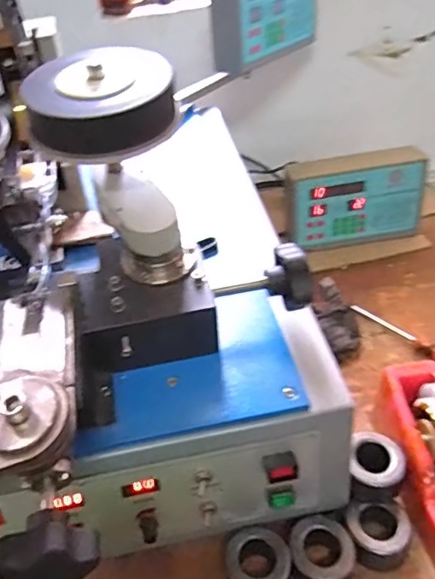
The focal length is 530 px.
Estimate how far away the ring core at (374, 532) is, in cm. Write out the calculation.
Endpoints: (379, 502), (379, 571)
Actual size ~ 6.9 cm
Size in the image = 571 - 502 = 69 px
Depth = focal length * actual size / size in the image = 530 * 6.9 / 69 = 53.0 cm
